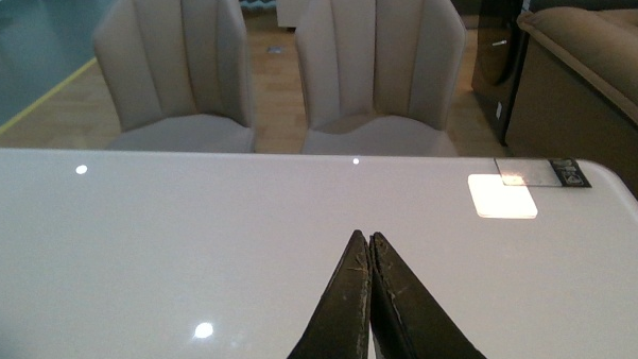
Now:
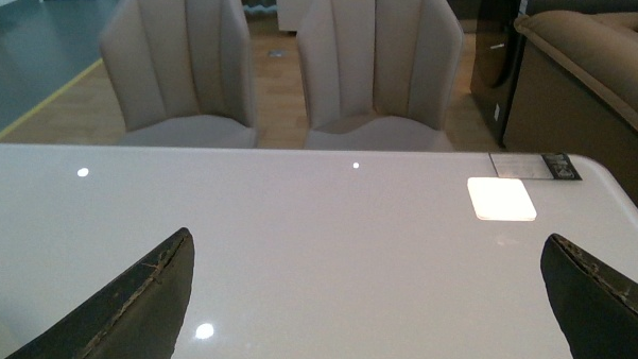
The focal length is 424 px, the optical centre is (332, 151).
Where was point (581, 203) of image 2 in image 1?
[590, 211]
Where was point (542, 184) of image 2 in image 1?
[550, 191]
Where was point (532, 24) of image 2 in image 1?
[535, 21]
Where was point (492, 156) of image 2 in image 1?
[497, 161]
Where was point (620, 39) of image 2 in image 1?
[627, 37]
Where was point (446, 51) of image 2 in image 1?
[448, 49]
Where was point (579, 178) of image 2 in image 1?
[588, 186]
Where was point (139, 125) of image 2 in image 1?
[135, 125]
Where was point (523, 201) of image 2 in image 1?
[530, 208]
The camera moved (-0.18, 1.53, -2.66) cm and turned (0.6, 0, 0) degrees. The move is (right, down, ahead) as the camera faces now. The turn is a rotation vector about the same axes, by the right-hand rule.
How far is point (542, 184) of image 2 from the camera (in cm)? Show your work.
In image 1: (550, 191)
Lens distortion: small
Corrected for the turn = (550, 191) rotated by (-0.6, 0, 0) degrees = (550, 195)
Disparity in y = 195 - 184 = 11 px
Pixels from centre = 195 - 151 = 44 px
Depth = (focal length * move down - pixels from centre * move ahead) / disparity = (424 * 1.53 - 44 * (-2.66)) / 11 = (648.72 - (-117.04)) / 11 = 765.76 / 11 = 69.6 cm
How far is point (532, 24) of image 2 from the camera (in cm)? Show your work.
In image 1: (535, 21)
Lens distortion: small
Corrected for the turn = (535, 21) rotated by (-0.6, 0, 0) degrees = (534, 26)
Disparity in x = 534 - 532 = 2 px, too small to triangulate
Estimated depth ~ 161.3 cm
